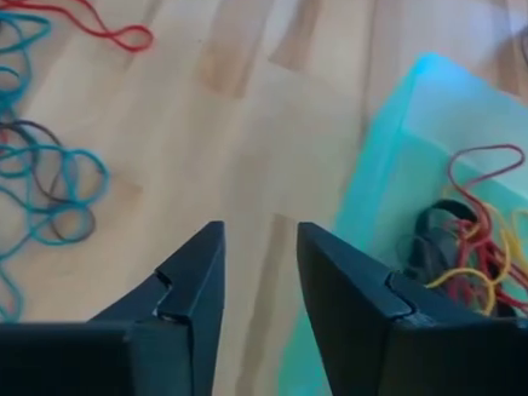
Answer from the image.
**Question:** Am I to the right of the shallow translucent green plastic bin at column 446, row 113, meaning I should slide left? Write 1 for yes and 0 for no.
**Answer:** 0

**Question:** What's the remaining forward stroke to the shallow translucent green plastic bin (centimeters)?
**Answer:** The gripper's remaining advance to be level with the shallow translucent green plastic bin is 20.8 centimetres.

